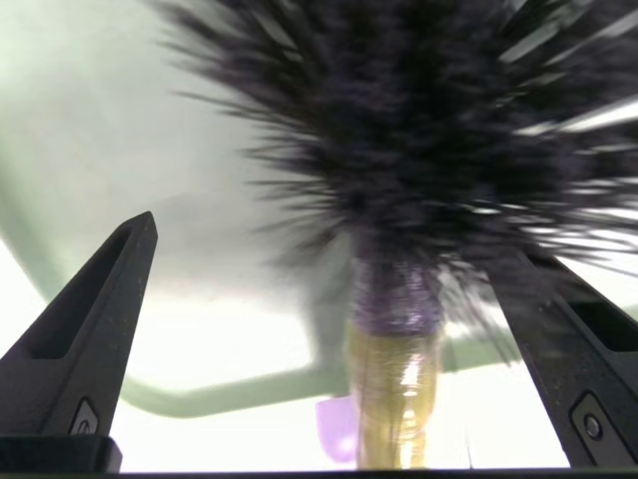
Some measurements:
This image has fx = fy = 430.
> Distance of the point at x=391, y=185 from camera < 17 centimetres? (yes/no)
Yes.
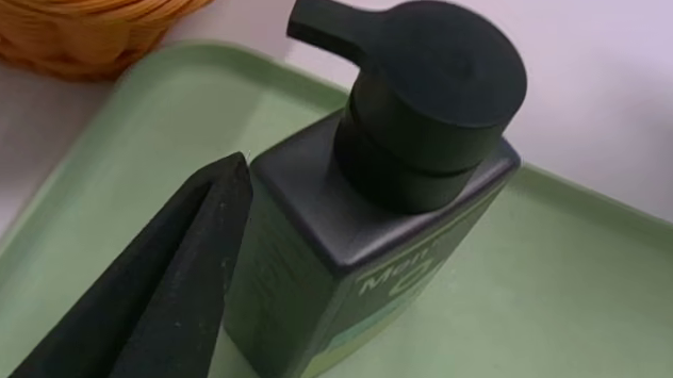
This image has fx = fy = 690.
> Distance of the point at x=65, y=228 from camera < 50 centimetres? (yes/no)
Yes.
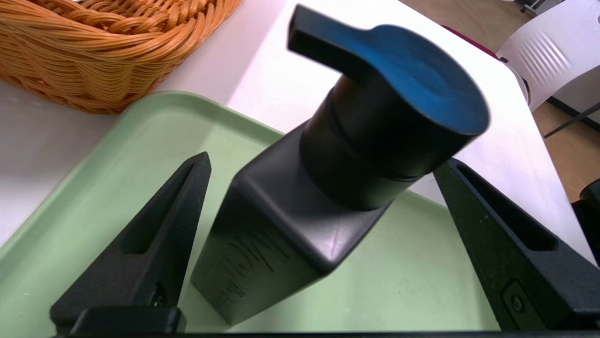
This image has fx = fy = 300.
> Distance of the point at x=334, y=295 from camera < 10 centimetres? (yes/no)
No.
